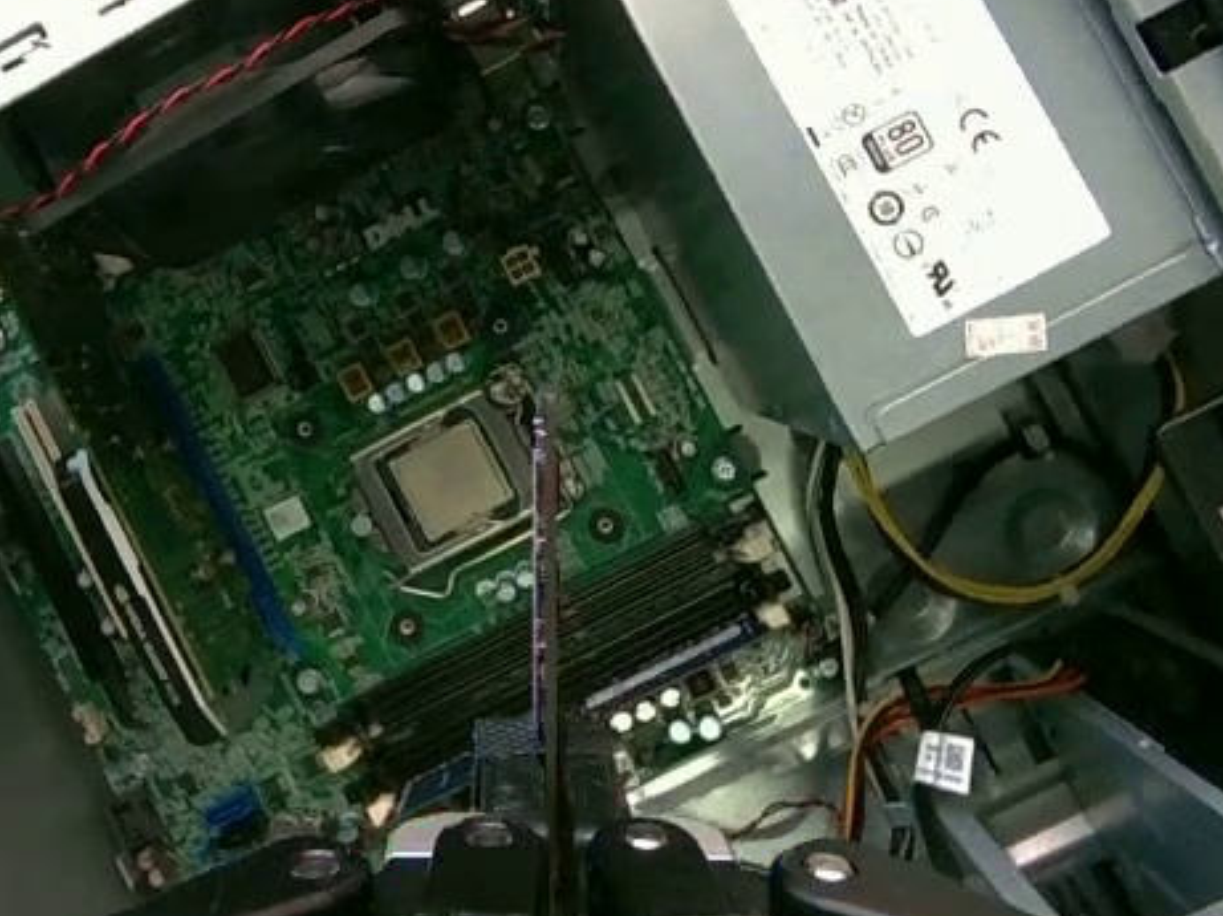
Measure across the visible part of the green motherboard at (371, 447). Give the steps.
Real span ≈ 24.2 cm
Edge pixels: (23, 607), (665, 314)
Span in the image = √((665 − 23)² + (607 − 314)²) = 706 px
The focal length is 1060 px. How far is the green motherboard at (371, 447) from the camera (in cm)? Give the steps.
Depth = focal length × real span / span in the image = 1060 × 24.2 / 706 = 36.3 cm
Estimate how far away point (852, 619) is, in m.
0.337
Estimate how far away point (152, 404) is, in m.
0.340
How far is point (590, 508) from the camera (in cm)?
34.9
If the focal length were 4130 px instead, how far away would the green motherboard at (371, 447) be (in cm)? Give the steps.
Depth = focal length × real span / span in the image = 4130 × 24.2 / 706 = 141.6 cm
